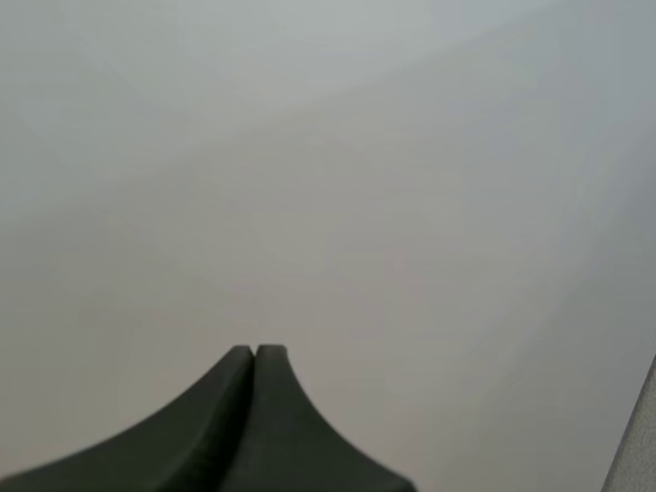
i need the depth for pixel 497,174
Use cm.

Roughly 36.4 centimeters from the viewpoint.

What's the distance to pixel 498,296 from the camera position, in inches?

Around 15.7 inches.

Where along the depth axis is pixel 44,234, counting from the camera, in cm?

Close to 30.7 centimeters.

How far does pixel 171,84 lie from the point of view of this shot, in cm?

Roughly 29.5 centimeters.

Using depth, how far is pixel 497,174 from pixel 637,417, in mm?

They're about 304 millimeters apart.

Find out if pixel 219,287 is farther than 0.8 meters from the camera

Nope.

